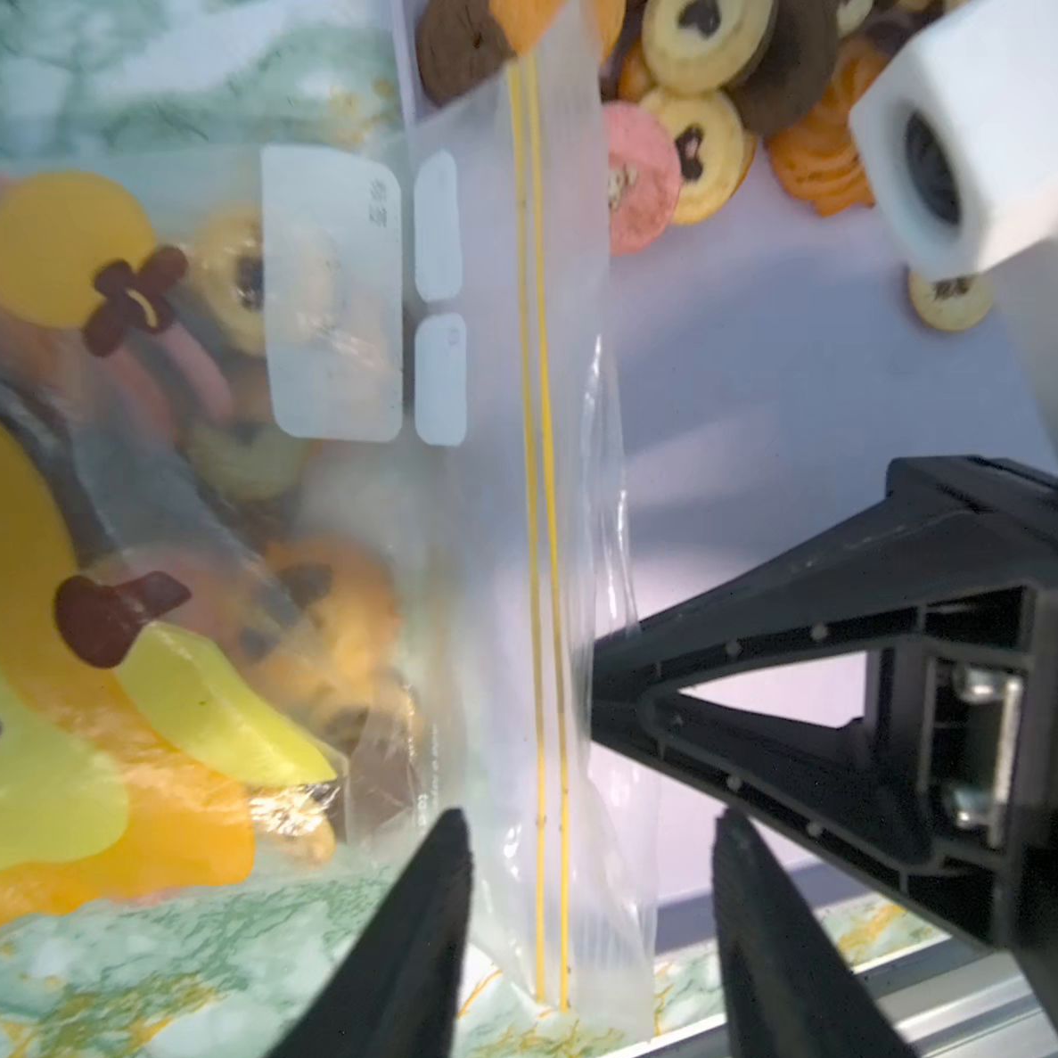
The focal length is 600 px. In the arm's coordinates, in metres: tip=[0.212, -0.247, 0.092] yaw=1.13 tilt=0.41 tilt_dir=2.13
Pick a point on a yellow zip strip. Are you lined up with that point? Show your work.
Yellow zip strip: pixel (542, 878)
Going straight down, the gripper lands at: (514, 650)
Error right in the image ≈ -0.002 m
Error up in the image ≈ -0.029 m
Image right, in the arm's axes = (cos(yaw), sin(yaw)) = (cos(1.13), sin(1.13)) = (0.427, 0.904)
Image up, in the arm's axes = (-sin(yaw), cos(yaw)) = (-0.904, 0.427)
Move = error right × image right + error up × image up = -0.002 × (0.427, 0.904) + (-0.029) × (-0.904, 0.427) = (0.025, -0.014) m
New position = tip + move = (0.212, -0.247) + (0.025, -0.014) = (0.237, -0.261) m
Length of the move = √(0.025² + (-0.014)²) = 0.029 m
Lined up (within 0.02 m)? 0.029 ≥ 0.02, so no
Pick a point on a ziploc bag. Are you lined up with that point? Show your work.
Ziploc bag: pixel (119, 652)
Going straight down, the gripper lands at: (514, 650)
Error right in the image ≈ -0.085 m
Error up in the image ≈ 0.019 m
Image right, in the arm's axes = (cos(yaw), sin(yaw)) = (cos(1.13), sin(1.13)) = (0.427, 0.904)
Image up, in the arm's axes = (-sin(yaw), cos(yaw)) = (-0.904, 0.427)
Move = error right × image right + error up × image up = -0.085 × (0.427, 0.904) + 0.019 × (-0.904, 0.427) = (-0.053, -0.069) m
New position = tip + move = (0.212, -0.247) + (-0.053, -0.069) = (0.159, -0.316) m
Length of the move = √((-0.053)² + (-0.069)²) = 0.087 m
Lined up (within 0.02 m)? 0.087 ≥ 0.02, so no
